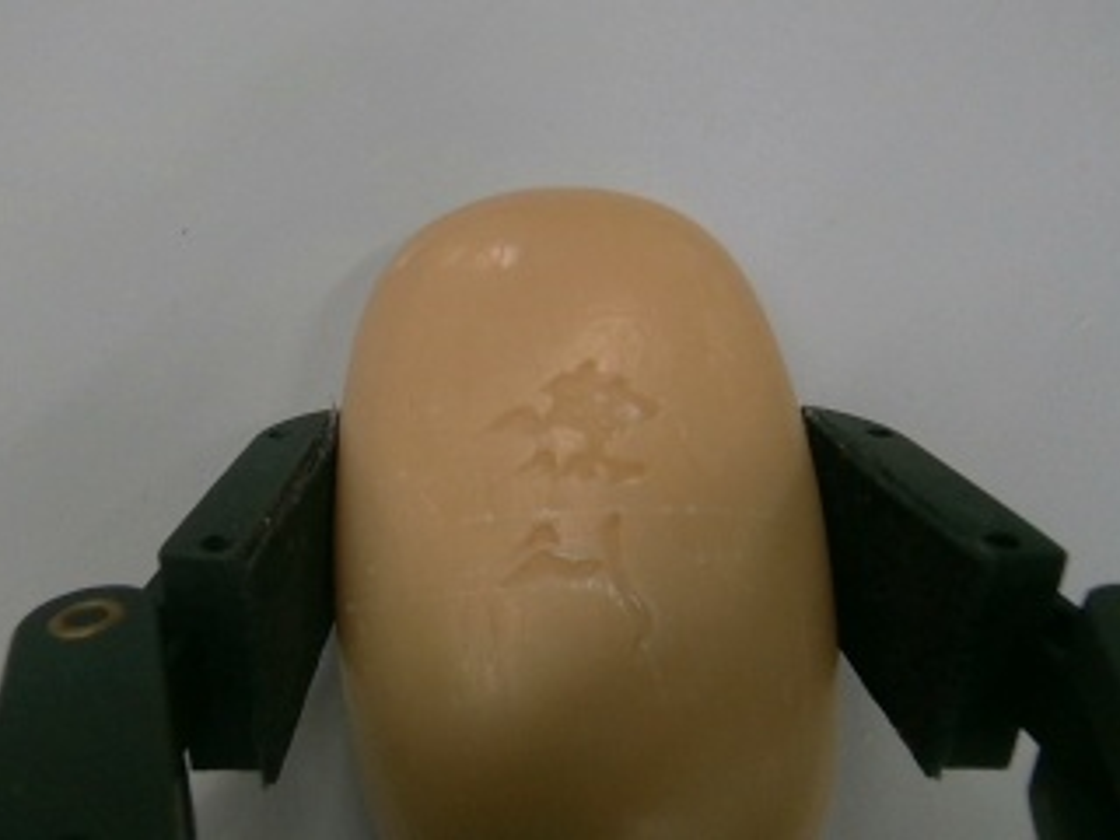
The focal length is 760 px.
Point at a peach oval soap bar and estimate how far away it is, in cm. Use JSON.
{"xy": [586, 614], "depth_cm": 7.1}
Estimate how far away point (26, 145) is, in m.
0.128
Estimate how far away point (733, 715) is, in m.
0.072
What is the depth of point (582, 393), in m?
0.079
